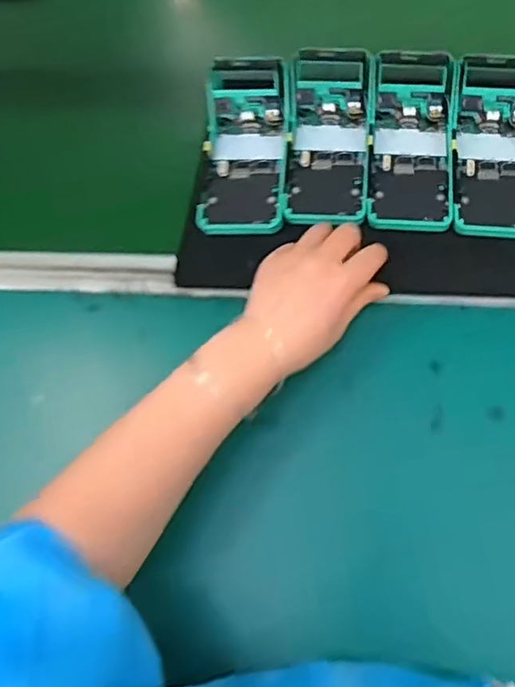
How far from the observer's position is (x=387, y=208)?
1.616 feet

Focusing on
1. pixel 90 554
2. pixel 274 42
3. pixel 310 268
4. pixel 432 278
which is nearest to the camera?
pixel 90 554

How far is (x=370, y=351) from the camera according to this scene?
46.2cm

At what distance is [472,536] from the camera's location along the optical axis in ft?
1.406

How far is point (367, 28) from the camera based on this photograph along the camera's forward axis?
68.1 centimetres

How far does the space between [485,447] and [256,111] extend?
0.355 metres

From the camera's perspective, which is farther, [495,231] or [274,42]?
[274,42]

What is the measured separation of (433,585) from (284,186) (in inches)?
12.93

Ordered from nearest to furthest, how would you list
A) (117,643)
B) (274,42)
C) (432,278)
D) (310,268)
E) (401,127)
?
(117,643) → (310,268) → (432,278) → (401,127) → (274,42)

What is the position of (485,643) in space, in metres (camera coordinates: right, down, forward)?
(0.149, 0.188, 0.409)

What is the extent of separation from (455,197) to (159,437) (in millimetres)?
312

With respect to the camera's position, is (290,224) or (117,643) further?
(290,224)

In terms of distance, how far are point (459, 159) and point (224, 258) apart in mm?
231

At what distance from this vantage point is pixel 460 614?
41.6 cm

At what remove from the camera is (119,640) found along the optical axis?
1.020 feet

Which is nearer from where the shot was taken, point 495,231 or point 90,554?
point 90,554

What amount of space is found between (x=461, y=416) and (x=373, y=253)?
0.140 metres

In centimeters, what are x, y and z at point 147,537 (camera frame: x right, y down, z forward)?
(-6.6, 11.5, 40.7)

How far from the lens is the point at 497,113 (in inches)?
19.70

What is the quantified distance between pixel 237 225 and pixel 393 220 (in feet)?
0.447

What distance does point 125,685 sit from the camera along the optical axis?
0.969 feet

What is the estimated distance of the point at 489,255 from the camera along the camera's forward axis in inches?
18.86

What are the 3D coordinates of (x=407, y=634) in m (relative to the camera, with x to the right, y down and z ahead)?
(0.100, 0.183, 0.416)
